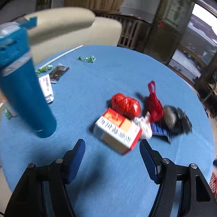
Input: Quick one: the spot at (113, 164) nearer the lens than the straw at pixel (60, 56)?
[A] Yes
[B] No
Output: A
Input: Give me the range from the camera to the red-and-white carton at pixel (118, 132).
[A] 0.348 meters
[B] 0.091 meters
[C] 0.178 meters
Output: C
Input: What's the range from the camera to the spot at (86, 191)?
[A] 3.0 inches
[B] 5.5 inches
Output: B
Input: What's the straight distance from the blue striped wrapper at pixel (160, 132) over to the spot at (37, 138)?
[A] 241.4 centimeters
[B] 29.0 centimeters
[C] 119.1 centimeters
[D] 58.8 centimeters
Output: B
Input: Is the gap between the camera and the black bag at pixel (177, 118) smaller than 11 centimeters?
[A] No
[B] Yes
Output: A
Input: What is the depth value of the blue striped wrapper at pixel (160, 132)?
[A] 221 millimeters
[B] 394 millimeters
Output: A
